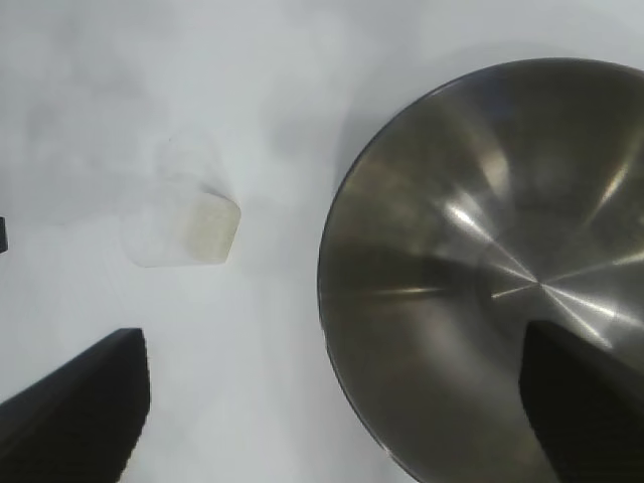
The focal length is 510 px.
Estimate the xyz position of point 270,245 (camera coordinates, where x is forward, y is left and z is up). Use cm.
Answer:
(31.5, 3.4, -0.9)

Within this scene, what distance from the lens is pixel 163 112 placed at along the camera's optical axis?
1.133 feet

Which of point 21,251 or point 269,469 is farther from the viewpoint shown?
point 21,251

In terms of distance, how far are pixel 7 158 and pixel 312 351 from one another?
0.283 metres

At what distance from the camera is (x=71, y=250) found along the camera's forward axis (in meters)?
0.365

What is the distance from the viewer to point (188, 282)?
1.082 feet

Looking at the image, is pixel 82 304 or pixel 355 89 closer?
pixel 355 89

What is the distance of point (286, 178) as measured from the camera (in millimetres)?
314

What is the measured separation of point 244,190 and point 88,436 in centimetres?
23.9

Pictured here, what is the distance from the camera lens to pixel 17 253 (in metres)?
0.383

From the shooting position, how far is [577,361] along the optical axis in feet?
0.323

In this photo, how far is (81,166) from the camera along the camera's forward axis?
36.9cm

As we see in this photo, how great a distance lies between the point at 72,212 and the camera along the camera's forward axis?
368mm

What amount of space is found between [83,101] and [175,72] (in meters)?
0.081

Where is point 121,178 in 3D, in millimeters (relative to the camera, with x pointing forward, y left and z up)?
(354, 139, 35)

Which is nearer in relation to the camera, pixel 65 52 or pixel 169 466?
pixel 169 466

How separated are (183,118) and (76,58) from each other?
11.0 cm

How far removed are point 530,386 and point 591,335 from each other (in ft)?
0.529

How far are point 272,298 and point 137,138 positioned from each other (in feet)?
0.481

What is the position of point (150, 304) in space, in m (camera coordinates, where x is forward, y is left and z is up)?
(0.338, 0.114, -0.048)

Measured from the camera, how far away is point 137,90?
35.5cm
